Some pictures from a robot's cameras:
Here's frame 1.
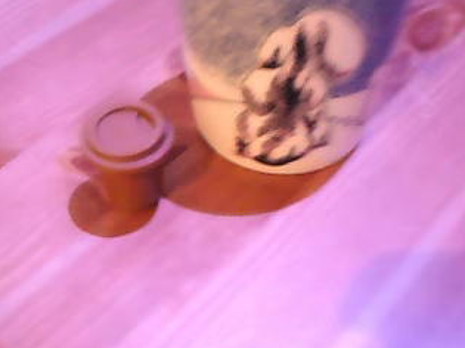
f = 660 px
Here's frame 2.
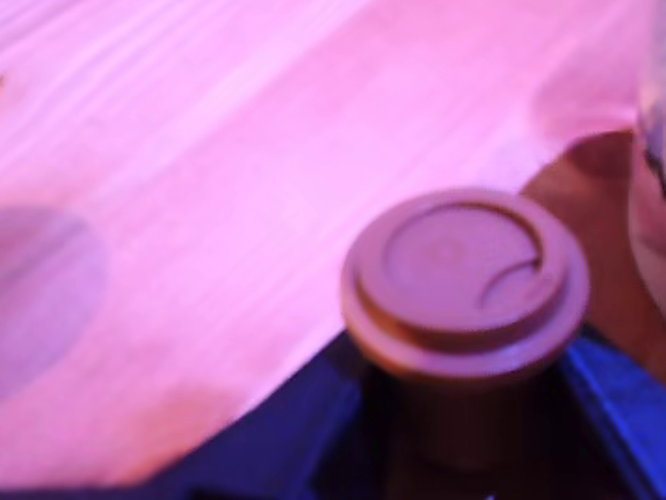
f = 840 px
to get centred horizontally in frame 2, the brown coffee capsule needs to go left.
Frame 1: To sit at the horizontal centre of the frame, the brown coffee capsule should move right.
